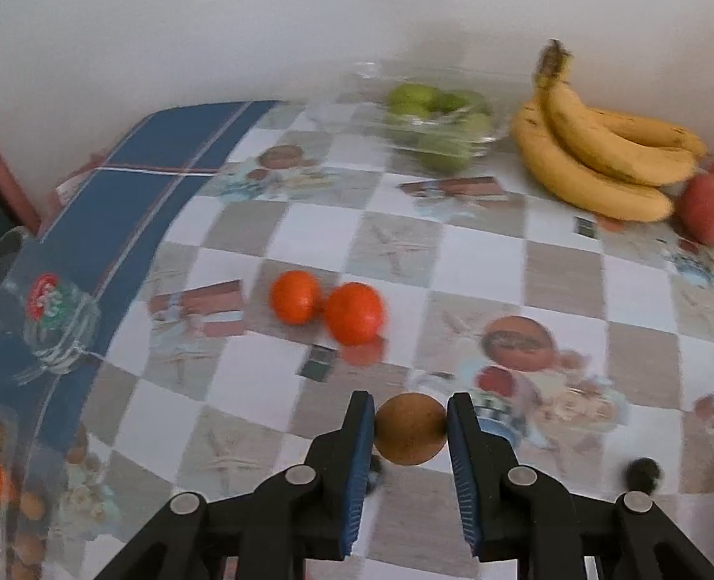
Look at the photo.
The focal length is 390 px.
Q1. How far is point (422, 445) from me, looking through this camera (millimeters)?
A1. About 112 mm

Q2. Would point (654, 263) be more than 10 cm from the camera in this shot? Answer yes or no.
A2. Yes

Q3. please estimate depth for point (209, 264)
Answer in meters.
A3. About 0.308 m

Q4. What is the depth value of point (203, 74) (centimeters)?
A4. About 45.8 cm

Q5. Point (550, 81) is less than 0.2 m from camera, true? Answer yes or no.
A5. No

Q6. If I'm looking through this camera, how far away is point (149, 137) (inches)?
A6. About 18.6 in

